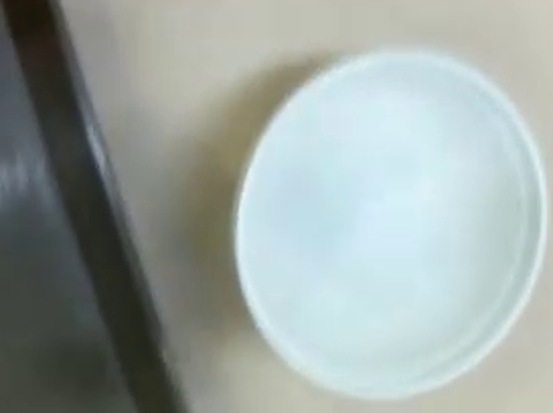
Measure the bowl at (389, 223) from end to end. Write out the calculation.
Real size ≈ 13.2 cm
Endpoints: (390, 49), (390, 399)
Apparent size = 399 - 49 = 350 px
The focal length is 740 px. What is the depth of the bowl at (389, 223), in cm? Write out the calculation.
Distance from the camera = focal length * real size / apparent size = 740 * 13.2 / 350 = 27.9 cm
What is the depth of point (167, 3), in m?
0.249
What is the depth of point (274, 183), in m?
0.264
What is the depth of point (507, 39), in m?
0.279
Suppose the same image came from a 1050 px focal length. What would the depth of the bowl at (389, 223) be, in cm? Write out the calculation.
Distance from the camera = focal length * real size / apparent size = 1050 * 13.2 / 350 = 39.6 cm
